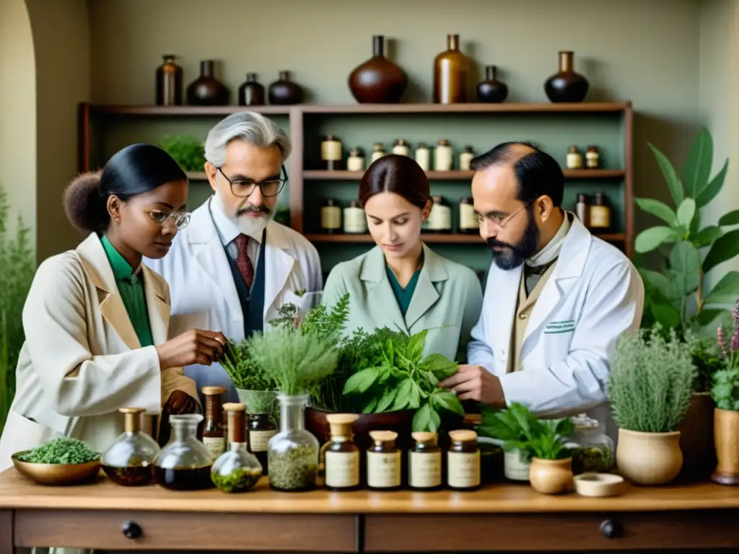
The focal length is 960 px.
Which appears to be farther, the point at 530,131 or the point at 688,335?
the point at 530,131

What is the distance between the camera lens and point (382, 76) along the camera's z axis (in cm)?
545

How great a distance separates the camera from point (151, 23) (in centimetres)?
583

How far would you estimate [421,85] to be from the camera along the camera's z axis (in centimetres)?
577

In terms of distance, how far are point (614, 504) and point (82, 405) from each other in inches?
46.8

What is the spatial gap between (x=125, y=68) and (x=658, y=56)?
10.6 ft

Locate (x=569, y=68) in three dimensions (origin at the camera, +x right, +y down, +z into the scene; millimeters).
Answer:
(1144, -1193, 5488)

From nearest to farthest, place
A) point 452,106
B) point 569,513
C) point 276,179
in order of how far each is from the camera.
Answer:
point 569,513
point 276,179
point 452,106

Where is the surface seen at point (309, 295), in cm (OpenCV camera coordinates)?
(-19, 6, 302)

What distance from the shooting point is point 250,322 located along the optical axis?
3.10 m

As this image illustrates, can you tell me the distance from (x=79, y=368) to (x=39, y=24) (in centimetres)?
337

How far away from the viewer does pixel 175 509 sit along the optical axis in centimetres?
188

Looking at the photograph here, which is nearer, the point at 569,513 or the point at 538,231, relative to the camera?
the point at 569,513

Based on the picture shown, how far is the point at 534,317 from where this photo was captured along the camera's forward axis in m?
2.59

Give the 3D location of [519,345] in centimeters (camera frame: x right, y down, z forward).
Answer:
(42, 19, 268)

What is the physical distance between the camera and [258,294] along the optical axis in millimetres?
3135

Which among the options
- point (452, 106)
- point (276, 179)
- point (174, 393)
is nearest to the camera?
point (174, 393)

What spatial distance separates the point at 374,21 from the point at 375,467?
428 cm

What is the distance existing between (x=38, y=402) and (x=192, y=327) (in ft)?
2.27

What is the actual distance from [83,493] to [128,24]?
444 cm

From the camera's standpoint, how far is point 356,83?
5492 mm

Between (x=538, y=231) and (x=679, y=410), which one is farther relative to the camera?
(x=538, y=231)

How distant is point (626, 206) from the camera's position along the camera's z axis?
5398 millimetres
